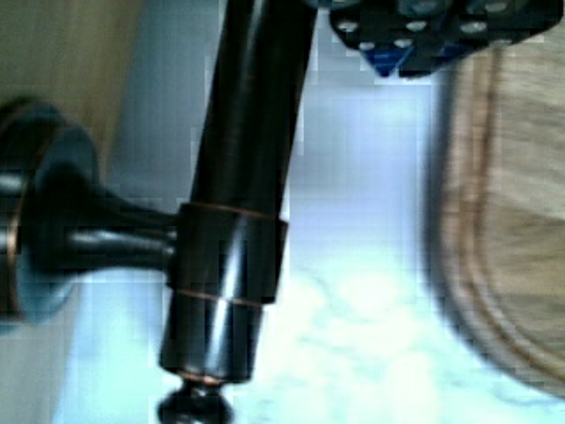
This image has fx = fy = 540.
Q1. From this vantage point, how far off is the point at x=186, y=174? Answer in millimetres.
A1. 206

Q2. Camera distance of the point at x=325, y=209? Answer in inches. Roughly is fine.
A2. 8

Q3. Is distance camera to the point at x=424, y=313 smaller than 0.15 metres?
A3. No

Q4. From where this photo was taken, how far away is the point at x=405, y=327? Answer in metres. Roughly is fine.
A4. 0.21

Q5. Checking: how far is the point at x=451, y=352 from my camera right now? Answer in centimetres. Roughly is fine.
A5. 21

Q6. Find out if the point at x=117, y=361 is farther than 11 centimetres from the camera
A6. Yes

